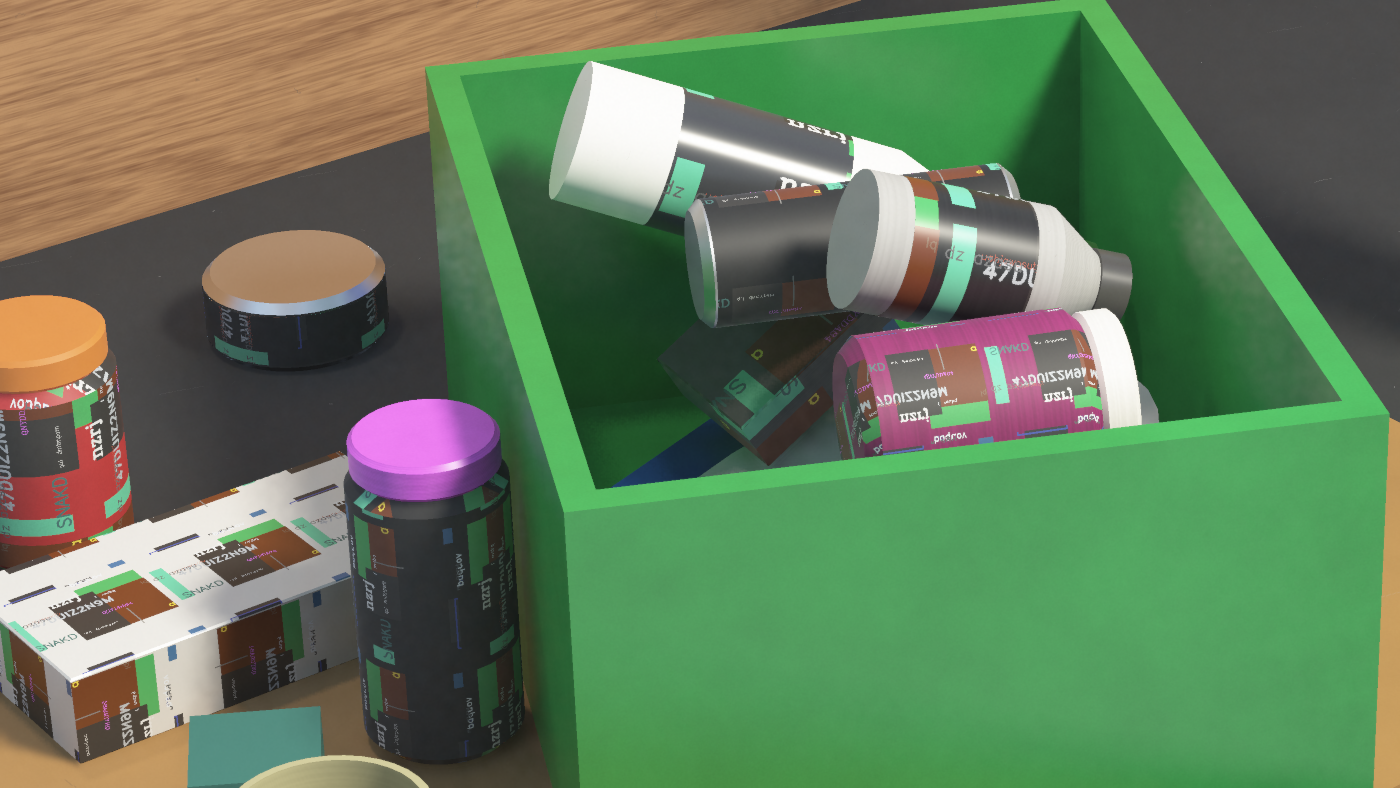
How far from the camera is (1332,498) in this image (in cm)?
156.8

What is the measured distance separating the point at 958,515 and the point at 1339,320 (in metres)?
0.504

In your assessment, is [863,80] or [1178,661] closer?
[1178,661]

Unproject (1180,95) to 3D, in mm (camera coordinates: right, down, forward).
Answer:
(247, -153, 2228)

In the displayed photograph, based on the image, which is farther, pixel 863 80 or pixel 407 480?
pixel 863 80

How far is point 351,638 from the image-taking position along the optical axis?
5.752 ft

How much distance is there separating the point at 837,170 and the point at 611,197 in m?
0.095

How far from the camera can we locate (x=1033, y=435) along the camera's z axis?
1.648 m

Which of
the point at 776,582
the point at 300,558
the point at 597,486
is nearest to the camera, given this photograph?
the point at 776,582

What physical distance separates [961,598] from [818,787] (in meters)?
0.091

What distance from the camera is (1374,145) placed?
7.105 feet

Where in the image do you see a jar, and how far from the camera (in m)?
(434, 581), 1.642 m

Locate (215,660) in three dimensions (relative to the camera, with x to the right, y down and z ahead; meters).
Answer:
(-0.192, 0.106, 1.716)

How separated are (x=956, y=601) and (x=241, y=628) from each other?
31.7 cm

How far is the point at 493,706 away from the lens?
1.677m

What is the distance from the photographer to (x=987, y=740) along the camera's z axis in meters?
1.590

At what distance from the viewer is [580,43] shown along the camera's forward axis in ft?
7.403

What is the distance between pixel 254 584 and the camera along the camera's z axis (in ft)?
5.702

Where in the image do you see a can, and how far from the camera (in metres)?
(295,300), 1.977 metres
